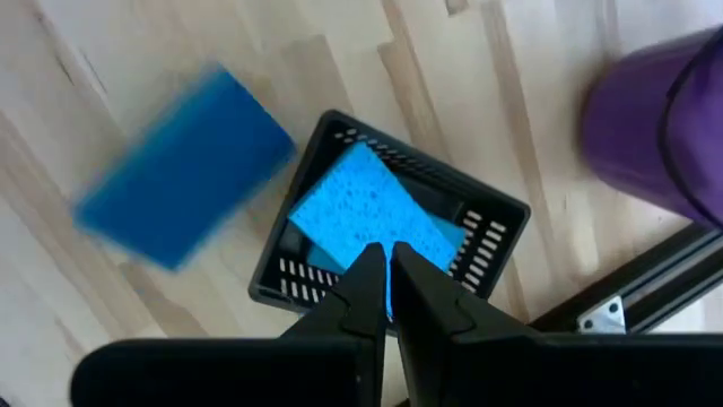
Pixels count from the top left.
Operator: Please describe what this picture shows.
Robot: The picture shows a dark gripper above a black slotted basket holding blue sponge-like pieces on a wooden surface, with another blue rectangular item to the left and a purple container to the right.
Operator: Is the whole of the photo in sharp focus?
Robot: No, parts of the photo are noticeably blurred.
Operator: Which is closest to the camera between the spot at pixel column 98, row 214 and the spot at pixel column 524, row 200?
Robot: That would be the spot at pixel column 98, row 214.
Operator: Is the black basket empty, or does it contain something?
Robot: The black basket contains something.
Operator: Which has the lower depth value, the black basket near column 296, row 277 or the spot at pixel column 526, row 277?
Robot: It's the black basket near column 296, row 277.
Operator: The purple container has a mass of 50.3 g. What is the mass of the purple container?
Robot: The mass of the purple container is 50.3 g.
